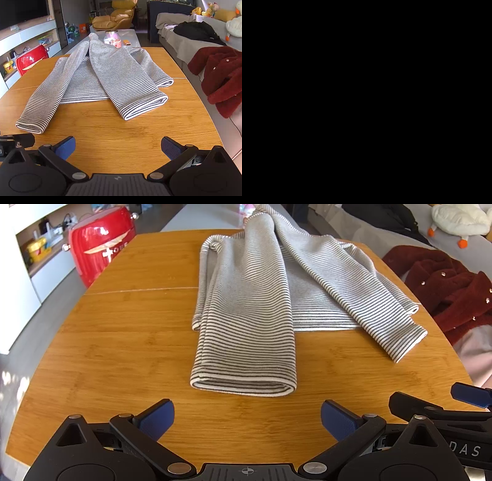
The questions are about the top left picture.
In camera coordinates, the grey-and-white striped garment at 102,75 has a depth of 301 mm.
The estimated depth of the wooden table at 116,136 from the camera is 190 mm.
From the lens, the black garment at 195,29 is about 1074 mm away.
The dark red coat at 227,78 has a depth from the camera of 457 mm.
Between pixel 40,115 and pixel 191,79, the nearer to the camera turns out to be pixel 40,115.
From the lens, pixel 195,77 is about 983 mm away.
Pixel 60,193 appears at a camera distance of 39 mm.
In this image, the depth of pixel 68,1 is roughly 3019 mm.
